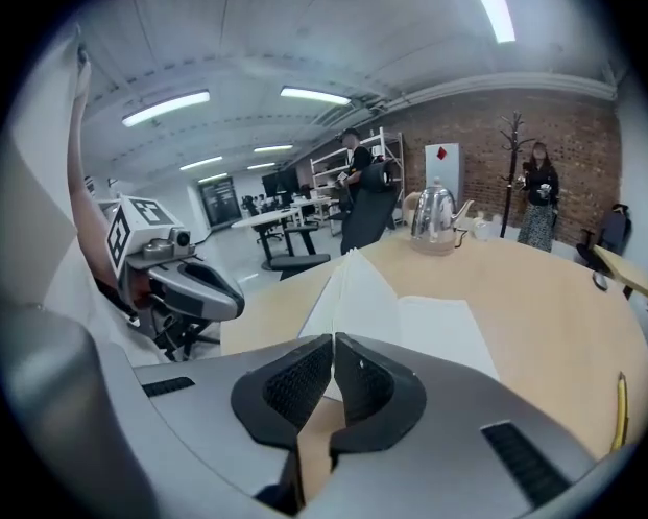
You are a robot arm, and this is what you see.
Prompt: Next: the point at (x=241, y=215) or the point at (x=375, y=143), which is closer to the camera?
Response: The point at (x=375, y=143)

Prompt: Does the point at (x=289, y=138) lie beyond 7 metres of the camera? True or false?
Response: False

Prompt: i need the depth for the point at (x=349, y=112)
Response: Approximately 2.78 metres

Prompt: Which of these is closer to the viewer: the point at (x=235, y=251) or the point at (x=217, y=182)?
Response: The point at (x=235, y=251)

Prompt: Range to the point at (x=392, y=239)?
Response: Approximately 0.60 metres

